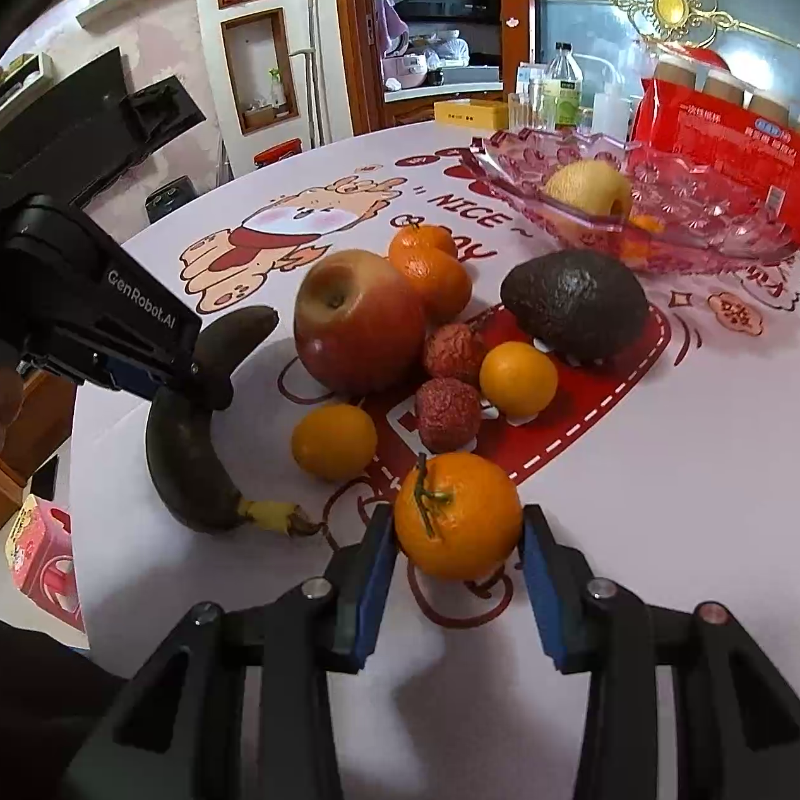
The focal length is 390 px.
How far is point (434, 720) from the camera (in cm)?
10.2
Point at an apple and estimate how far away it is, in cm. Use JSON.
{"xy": [358, 320], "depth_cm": 15.3}
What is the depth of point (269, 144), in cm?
124.6
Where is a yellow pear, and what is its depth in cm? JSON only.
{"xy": [589, 188], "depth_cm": 22.4}
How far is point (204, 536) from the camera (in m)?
0.145
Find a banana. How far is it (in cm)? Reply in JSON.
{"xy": [191, 446], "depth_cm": 13.9}
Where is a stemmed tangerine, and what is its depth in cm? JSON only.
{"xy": [456, 516], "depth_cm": 10.7}
